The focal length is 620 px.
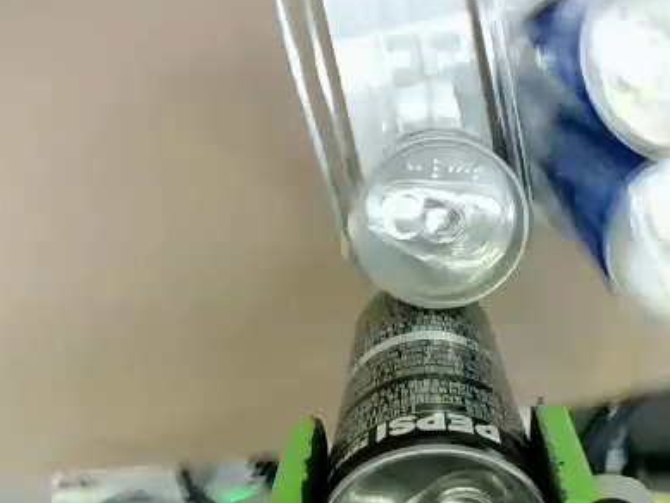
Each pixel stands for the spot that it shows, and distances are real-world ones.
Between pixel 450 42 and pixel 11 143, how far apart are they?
24.9cm

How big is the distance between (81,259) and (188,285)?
2.68 inches

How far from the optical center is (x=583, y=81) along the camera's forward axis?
0.152 metres

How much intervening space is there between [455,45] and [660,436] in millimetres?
419

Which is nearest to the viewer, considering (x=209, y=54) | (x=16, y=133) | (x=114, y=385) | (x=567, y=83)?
(x=567, y=83)

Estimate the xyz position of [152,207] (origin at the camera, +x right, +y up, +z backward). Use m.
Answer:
(-0.100, 0.024, -0.331)

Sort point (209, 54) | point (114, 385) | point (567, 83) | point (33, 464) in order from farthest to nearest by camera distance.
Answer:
1. point (33, 464)
2. point (114, 385)
3. point (209, 54)
4. point (567, 83)

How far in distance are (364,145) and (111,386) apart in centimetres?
22.3

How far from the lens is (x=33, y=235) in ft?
1.136

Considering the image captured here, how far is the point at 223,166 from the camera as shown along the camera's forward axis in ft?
1.045

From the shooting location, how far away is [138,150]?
321mm

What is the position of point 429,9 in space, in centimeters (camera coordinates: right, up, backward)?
(4.2, 11.2, -27.1)

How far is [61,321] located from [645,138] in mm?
340

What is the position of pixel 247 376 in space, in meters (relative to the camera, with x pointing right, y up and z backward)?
(-0.052, -0.073, -0.361)

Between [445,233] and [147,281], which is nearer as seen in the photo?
[445,233]

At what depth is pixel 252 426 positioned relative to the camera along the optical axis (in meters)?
0.373

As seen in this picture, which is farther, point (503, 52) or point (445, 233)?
point (503, 52)

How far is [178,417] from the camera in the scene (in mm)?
378

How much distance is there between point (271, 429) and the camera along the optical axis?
0.372 metres

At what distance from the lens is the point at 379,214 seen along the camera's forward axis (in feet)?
0.616

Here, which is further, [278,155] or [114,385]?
[114,385]

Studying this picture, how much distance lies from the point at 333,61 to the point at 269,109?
4.0 cm

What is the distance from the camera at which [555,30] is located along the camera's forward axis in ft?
0.594
